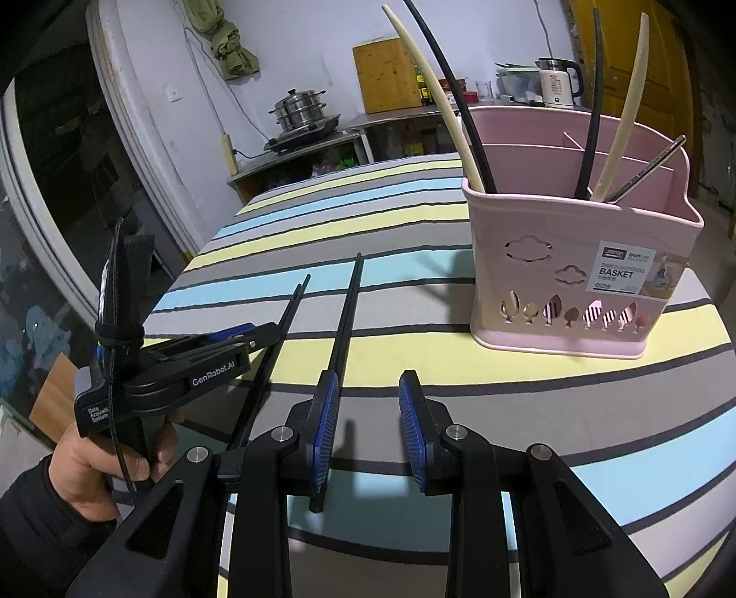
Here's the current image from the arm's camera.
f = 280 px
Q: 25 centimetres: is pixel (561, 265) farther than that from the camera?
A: nope
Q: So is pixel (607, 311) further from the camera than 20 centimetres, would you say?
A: nope
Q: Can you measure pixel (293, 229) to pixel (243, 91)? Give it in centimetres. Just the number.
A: 163.5
